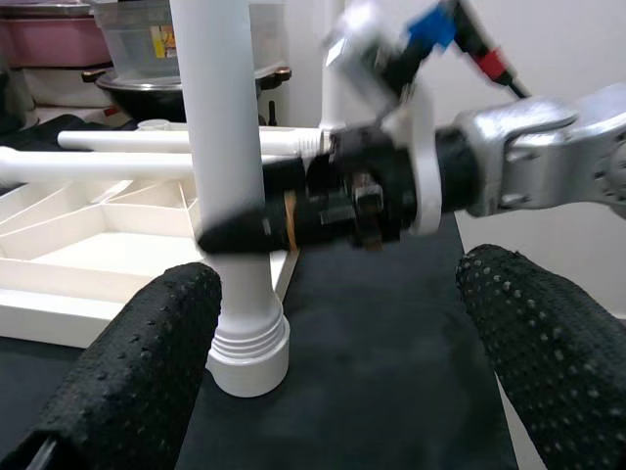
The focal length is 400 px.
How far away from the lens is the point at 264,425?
23.5 cm

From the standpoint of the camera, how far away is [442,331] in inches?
12.00

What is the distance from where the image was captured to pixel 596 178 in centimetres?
19.7

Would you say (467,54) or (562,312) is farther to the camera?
(467,54)

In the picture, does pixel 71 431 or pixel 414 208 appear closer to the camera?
pixel 71 431

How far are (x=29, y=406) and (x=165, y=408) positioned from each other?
0.791 ft

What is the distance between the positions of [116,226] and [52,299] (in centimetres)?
11.0

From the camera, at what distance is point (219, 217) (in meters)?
0.195

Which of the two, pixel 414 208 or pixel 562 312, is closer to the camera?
pixel 562 312

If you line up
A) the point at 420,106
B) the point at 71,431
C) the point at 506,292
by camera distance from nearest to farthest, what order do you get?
the point at 71,431 < the point at 506,292 < the point at 420,106

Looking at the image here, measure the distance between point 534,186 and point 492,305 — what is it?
5.53 inches

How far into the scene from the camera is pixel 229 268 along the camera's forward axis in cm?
20.7

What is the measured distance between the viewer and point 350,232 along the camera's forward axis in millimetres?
196

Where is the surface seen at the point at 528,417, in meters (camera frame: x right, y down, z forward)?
(0.040, 0.033, 0.072)

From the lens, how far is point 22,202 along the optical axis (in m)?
0.426

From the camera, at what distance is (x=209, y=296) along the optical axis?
91mm

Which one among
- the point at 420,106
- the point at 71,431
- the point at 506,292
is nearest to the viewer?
the point at 71,431

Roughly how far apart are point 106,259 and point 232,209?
0.231m

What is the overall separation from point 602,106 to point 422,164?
0.095 m

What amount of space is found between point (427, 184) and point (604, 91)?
0.106 metres

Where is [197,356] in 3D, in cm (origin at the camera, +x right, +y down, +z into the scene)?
(-2.4, 2.4, 8.1)

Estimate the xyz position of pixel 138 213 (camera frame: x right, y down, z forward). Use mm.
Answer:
(-178, -24, 402)

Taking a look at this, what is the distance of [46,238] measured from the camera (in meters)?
0.363
